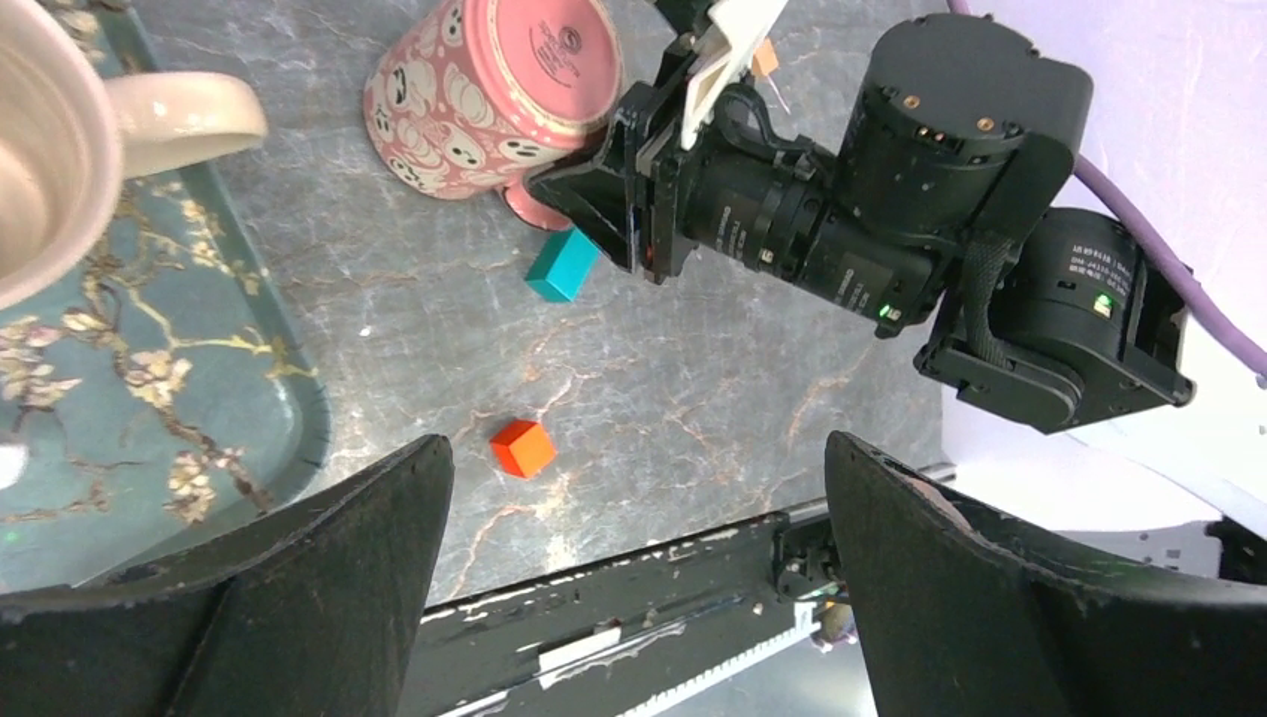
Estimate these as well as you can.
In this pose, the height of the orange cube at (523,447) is 0.024 meters.
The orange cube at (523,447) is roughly 0.032 meters across.
